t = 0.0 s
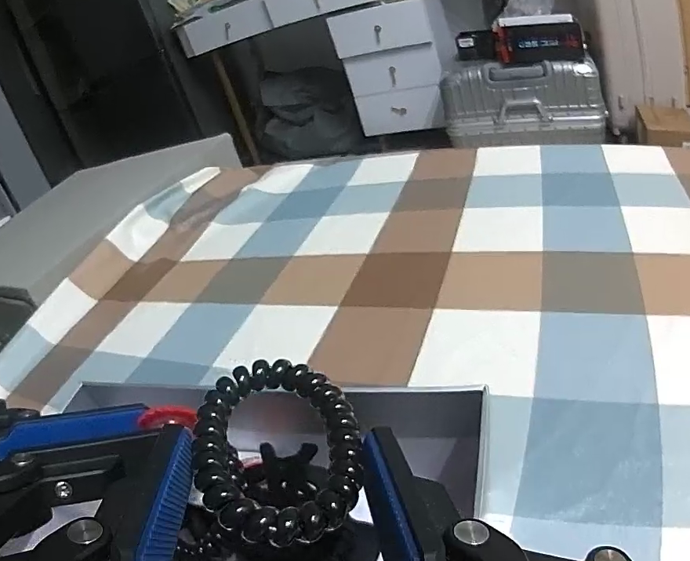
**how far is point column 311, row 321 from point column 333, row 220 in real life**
5.5 in

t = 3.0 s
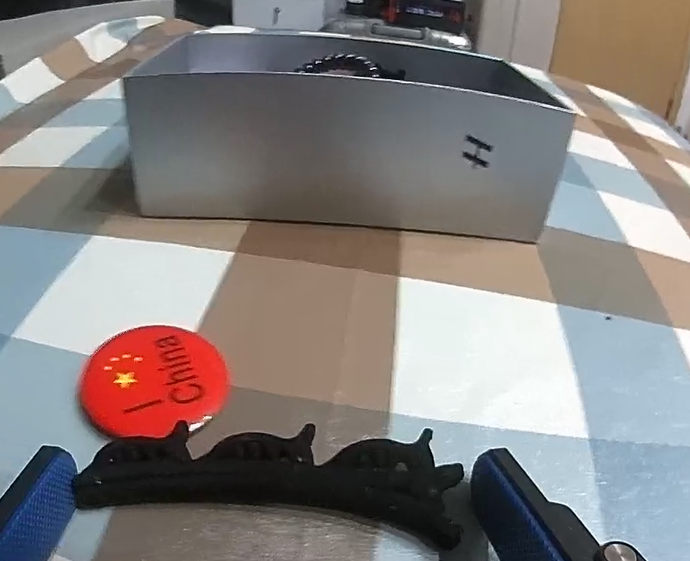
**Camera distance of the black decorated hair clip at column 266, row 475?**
4.1 in

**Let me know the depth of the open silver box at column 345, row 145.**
7.2 in

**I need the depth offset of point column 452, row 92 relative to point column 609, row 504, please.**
2.3 in

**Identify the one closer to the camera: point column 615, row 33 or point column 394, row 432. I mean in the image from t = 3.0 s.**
point column 394, row 432

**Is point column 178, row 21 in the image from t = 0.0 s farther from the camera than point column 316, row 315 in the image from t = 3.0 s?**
yes

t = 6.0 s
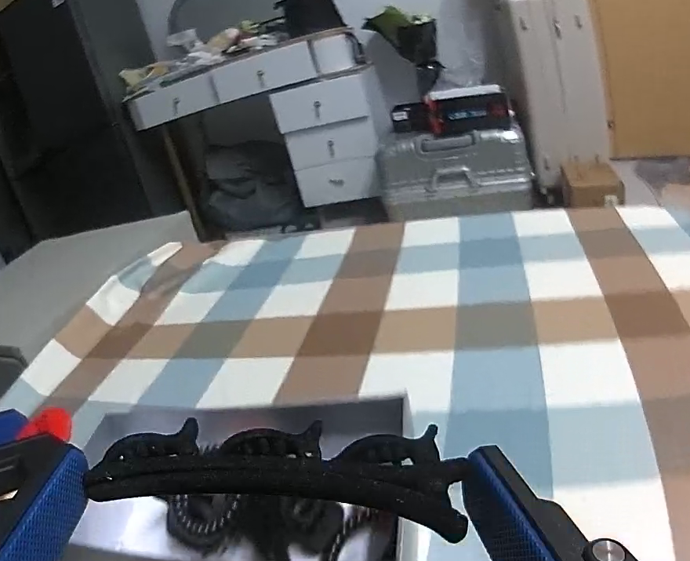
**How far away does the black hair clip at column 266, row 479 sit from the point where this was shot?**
4.0 in

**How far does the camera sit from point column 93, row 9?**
65.5 in

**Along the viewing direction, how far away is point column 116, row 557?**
6.6 in

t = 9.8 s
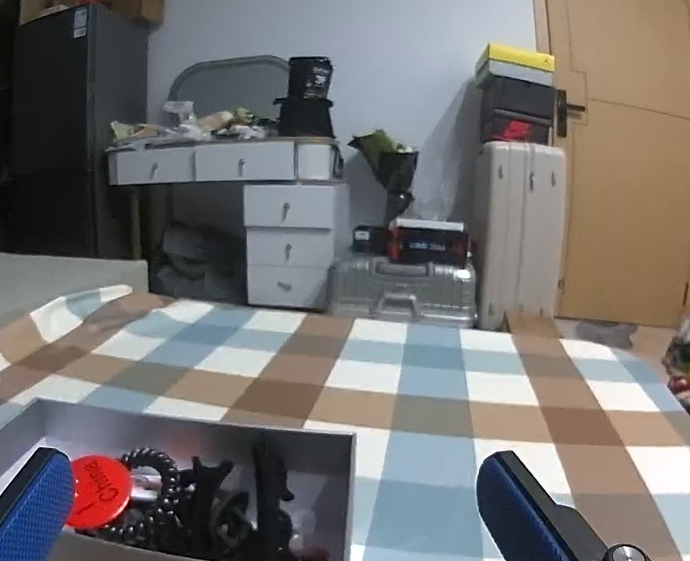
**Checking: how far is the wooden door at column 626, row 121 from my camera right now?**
74.3 in

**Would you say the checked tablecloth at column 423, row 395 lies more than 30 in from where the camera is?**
no

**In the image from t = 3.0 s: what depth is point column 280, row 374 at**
5.5 in

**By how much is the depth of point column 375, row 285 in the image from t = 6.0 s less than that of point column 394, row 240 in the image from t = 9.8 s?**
40.4 in

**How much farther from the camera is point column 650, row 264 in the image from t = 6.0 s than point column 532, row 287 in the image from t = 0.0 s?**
4.1 in

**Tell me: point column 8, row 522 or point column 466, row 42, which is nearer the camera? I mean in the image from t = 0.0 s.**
point column 8, row 522

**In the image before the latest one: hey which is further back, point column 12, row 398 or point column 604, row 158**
point column 604, row 158

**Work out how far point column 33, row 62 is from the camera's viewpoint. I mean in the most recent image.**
68.2 in

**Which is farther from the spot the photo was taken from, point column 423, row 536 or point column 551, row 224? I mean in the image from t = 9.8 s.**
point column 551, row 224

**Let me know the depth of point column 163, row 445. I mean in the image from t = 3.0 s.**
4.2 in

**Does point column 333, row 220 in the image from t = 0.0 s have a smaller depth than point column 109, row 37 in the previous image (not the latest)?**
yes

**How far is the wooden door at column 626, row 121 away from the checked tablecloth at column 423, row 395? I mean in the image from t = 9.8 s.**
83.3 in

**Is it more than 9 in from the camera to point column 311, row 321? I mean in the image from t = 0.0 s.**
yes

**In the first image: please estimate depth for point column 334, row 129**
72.5 in

